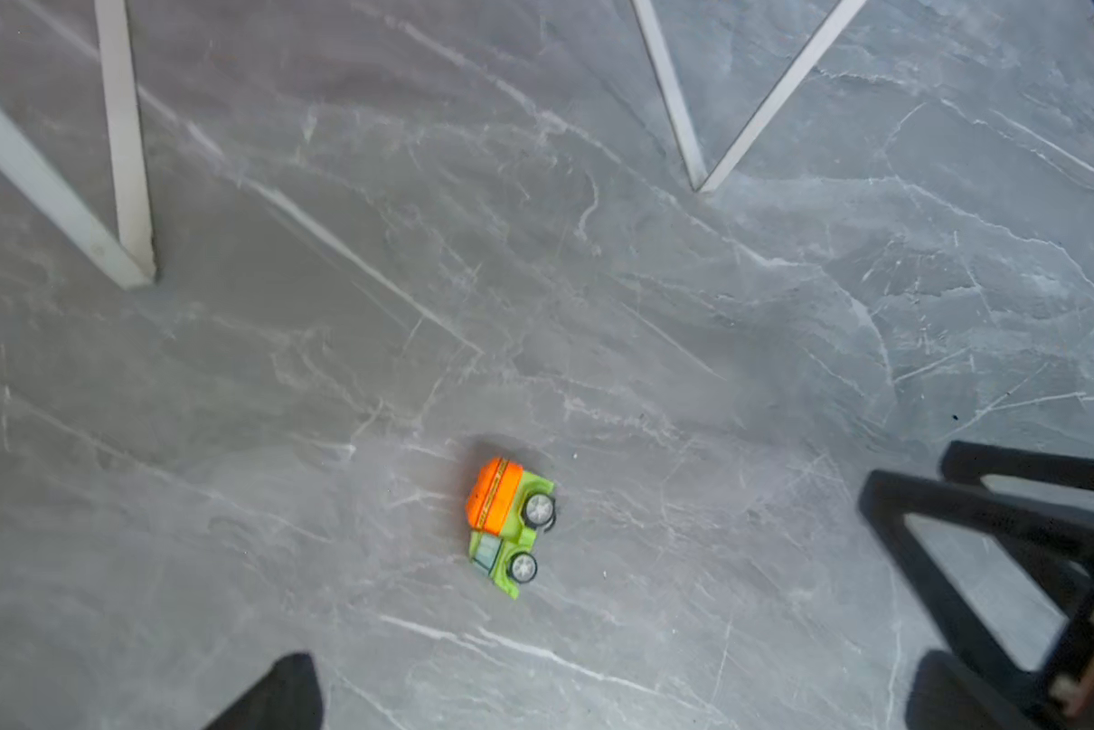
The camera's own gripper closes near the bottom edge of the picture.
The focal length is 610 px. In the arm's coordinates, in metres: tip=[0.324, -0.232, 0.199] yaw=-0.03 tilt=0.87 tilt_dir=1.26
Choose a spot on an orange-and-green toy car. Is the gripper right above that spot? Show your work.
Orange-and-green toy car: at (510, 507)
Where the gripper would land: (478, 623)
Error right in the picture ≈ 0.007 m
Error up in the picture ≈ 0.043 m
Picture right, in the arm's axes = (cos(yaw), sin(yaw)) = (cos(-0.03), sin(-0.03)) = (1.000, -0.030)
Picture up, in the arm's axes = (-sin(yaw), cos(yaw)) = (0.030, 1.000)
Move = error right × picture right + error up × picture up = 0.007 × (1.000, -0.030) + 0.043 × (0.030, 1.000) = (0.008, 0.043) m
Target = tip + move = (0.324, -0.232) + (0.008, 0.043) = (0.332, -0.189) m
Distance to move = √(0.008² + 0.043²) = 0.044 m
Lined up (within 0.02 m)? 0.044 ≥ 0.02, so no
